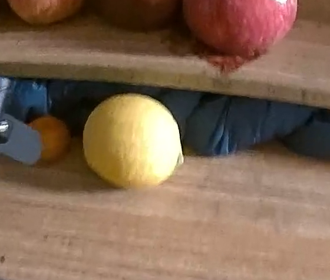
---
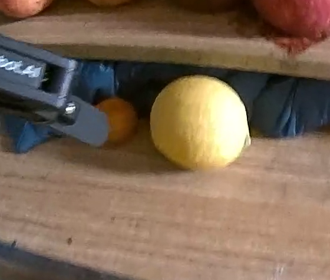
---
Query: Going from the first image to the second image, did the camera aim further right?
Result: No.
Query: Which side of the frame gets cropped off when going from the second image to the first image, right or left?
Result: Left.
